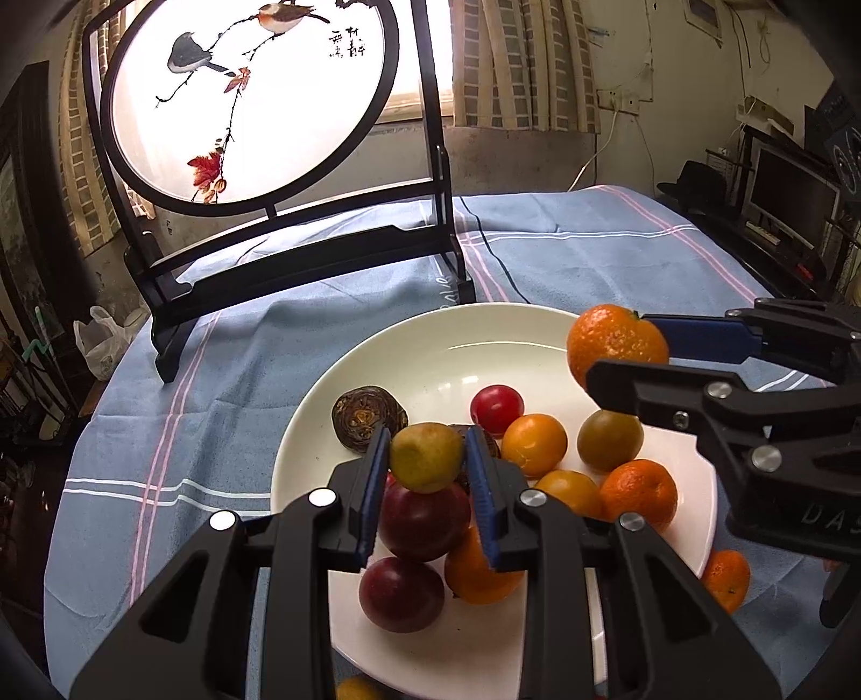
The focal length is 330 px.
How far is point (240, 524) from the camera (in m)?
0.064
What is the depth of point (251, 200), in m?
0.261
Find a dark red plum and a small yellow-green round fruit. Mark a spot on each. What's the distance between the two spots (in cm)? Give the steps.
Dark red plum: pixel (423, 520), depth ≈ 11.8 cm
Small yellow-green round fruit: pixel (427, 456), depth ≈ 10.8 cm
Difference in the image plane ≈ 3.0 cm
Depth difference = 11.8 − 10.8 = 1.0 cm
Distance = √(difference in the image plane² + depth difference²) = √(3.0² + 1.0²) = 3.2 cm
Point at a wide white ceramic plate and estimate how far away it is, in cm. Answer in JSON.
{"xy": [431, 350], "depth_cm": 24.2}
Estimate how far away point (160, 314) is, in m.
0.288
